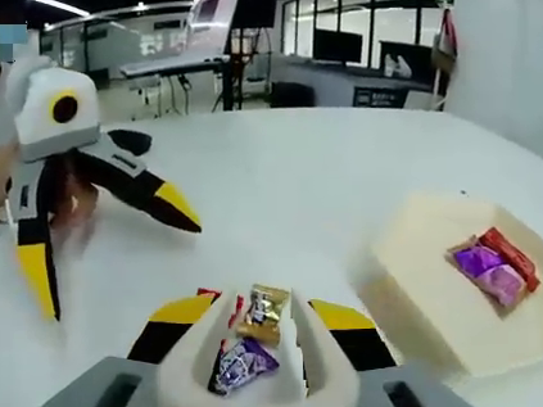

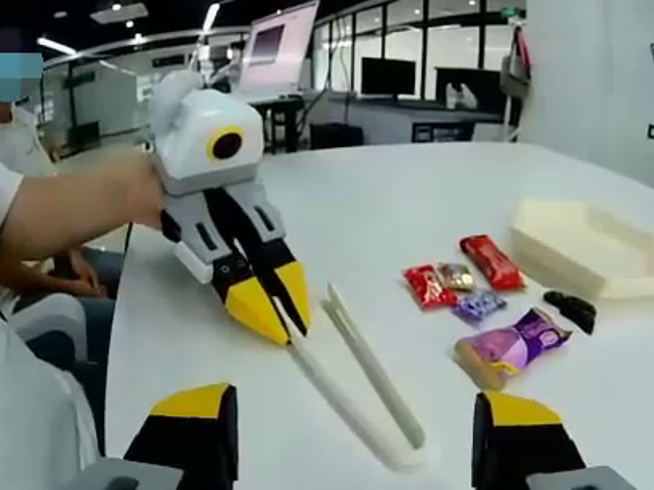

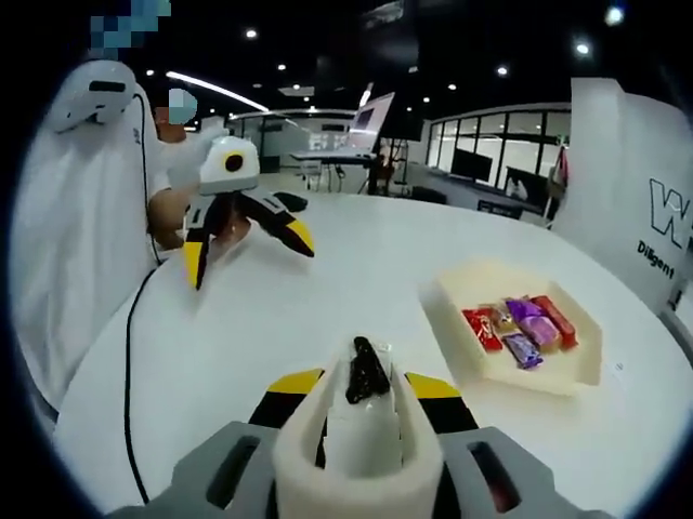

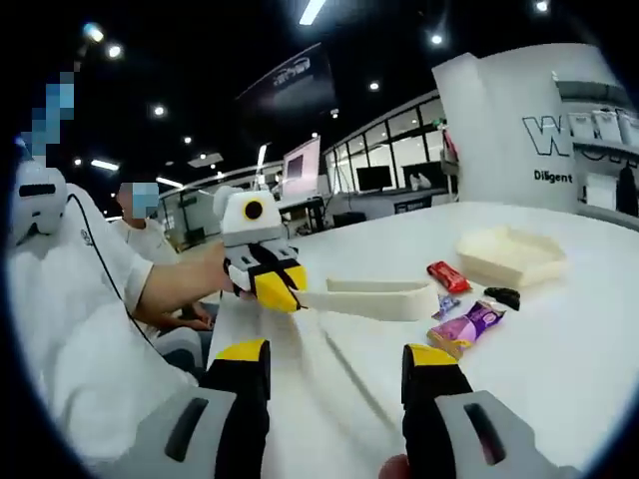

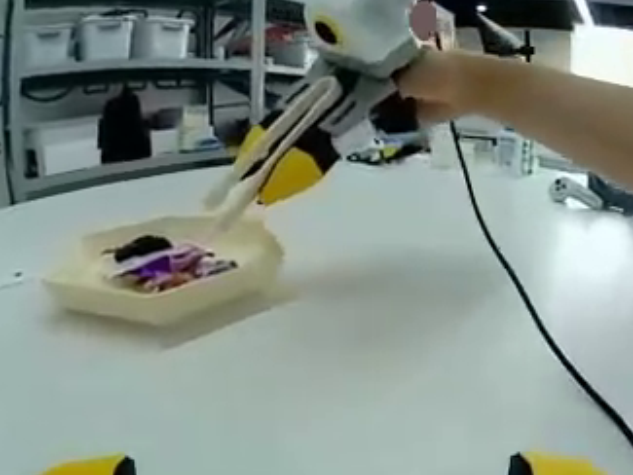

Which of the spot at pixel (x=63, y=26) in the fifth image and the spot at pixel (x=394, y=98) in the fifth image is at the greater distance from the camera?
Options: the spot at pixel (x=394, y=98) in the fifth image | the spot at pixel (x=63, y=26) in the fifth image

the spot at pixel (x=63, y=26) in the fifth image

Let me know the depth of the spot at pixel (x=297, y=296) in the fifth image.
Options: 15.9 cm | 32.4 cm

32.4 cm

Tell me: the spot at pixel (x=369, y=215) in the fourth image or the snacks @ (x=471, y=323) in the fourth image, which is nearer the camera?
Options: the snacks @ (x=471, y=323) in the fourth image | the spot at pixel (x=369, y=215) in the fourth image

the snacks @ (x=471, y=323) in the fourth image

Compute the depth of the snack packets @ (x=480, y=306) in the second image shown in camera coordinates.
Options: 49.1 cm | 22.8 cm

22.8 cm

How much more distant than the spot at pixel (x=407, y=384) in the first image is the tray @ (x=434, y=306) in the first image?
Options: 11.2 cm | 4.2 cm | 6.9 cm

11.2 cm

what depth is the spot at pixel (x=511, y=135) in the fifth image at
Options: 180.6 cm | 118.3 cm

118.3 cm

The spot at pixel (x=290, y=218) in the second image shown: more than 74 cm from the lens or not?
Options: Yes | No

No

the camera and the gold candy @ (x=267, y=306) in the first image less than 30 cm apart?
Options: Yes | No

Yes

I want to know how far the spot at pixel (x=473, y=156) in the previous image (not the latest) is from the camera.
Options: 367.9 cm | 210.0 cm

210.0 cm

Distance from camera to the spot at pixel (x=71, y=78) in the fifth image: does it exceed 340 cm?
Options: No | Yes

No

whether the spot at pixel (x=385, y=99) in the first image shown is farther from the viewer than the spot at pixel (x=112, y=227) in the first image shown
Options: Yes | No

Yes

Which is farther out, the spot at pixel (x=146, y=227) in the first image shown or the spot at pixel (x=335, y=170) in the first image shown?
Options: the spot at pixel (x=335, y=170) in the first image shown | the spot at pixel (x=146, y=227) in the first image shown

the spot at pixel (x=335, y=170) in the first image shown

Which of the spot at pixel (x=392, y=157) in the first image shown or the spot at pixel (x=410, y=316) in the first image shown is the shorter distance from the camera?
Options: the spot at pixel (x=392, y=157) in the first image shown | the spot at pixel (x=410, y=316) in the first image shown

the spot at pixel (x=410, y=316) in the first image shown

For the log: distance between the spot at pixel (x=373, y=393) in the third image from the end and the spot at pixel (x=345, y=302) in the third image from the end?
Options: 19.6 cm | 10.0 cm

10.0 cm

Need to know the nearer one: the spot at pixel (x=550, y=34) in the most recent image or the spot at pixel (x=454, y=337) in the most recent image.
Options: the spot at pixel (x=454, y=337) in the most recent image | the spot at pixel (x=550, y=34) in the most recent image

the spot at pixel (x=454, y=337) in the most recent image

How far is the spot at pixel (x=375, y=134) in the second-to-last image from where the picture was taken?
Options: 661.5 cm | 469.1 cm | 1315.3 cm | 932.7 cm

469.1 cm

